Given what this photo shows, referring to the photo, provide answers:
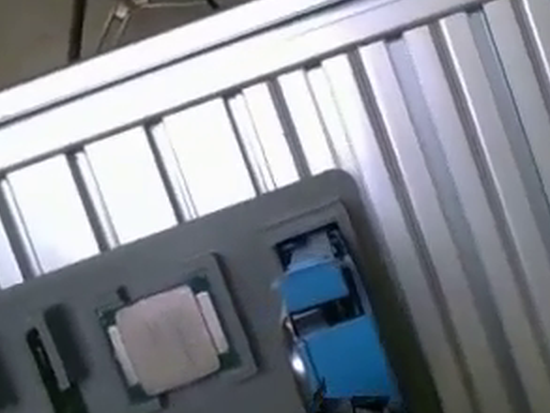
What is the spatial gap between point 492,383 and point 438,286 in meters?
0.05

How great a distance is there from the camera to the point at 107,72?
0.35 metres

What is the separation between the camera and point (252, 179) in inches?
13.78

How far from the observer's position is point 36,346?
32.5 centimetres

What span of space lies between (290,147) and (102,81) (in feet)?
0.30

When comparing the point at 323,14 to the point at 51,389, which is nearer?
the point at 51,389

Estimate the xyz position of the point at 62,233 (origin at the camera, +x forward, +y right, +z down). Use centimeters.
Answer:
(35.2, -9.9, 1.3)

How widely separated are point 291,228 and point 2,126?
0.14 metres

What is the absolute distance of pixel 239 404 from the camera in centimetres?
34.5

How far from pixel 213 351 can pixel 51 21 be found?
942mm

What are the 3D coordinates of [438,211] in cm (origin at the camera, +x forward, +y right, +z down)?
(34.8, 7.7, 0.2)

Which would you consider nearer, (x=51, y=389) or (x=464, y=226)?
(x=51, y=389)

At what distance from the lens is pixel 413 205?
0.35 metres

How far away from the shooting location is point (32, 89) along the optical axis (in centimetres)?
34.9

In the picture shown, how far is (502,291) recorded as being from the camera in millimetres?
348

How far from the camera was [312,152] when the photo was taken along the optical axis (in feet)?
1.14

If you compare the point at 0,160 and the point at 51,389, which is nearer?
the point at 51,389

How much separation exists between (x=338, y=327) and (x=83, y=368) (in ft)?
0.61

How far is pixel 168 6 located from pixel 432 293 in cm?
89.1

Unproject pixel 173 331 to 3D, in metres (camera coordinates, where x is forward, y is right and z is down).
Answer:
(0.332, -0.045, 0.055)

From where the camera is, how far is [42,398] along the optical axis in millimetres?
322
